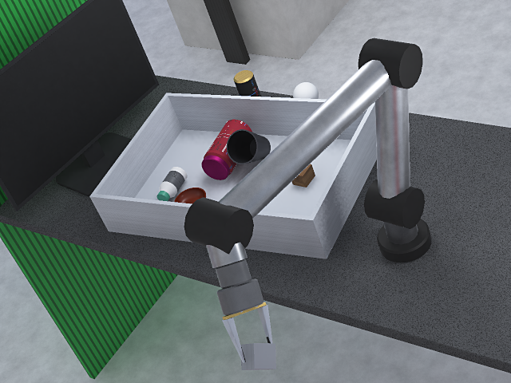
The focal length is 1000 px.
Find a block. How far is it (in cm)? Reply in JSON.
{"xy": [259, 357], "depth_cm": 178.2}
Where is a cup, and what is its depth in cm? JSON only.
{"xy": [247, 147], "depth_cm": 250.5}
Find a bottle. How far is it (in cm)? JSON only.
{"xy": [172, 183], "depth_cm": 247.4}
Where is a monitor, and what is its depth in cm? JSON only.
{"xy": [70, 101], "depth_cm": 256.3}
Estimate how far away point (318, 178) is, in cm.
238.8
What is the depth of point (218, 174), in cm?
247.1
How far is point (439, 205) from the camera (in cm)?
220.4
